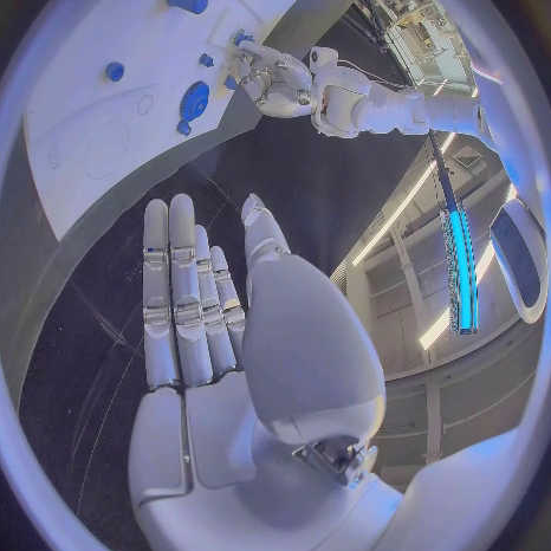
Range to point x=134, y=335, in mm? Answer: 491 mm
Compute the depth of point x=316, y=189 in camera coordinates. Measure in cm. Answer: 103.4 cm
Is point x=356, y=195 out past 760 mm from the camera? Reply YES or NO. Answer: YES
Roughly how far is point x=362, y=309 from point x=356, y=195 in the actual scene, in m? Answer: 1.556 m
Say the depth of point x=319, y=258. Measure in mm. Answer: 1340 mm
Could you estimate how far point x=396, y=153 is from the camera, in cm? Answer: 93.7 cm
